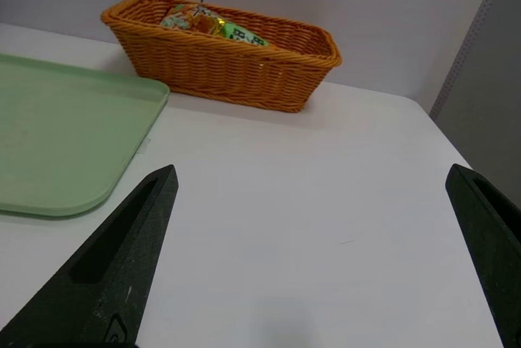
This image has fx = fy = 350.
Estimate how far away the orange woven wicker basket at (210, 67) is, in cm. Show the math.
Actual span: about 25.4 cm
Edges: (114, 33), (326, 73)
Span in the image = sqrt((326 - 114)^2 + (73 - 33)^2) = 216 px
Distance from the camera = focal length * actual span / span in the image = 350 * 25.4 / 216 = 41.2 cm
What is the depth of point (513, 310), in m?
0.08
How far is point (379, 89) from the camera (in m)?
0.64
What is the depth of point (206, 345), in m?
0.20
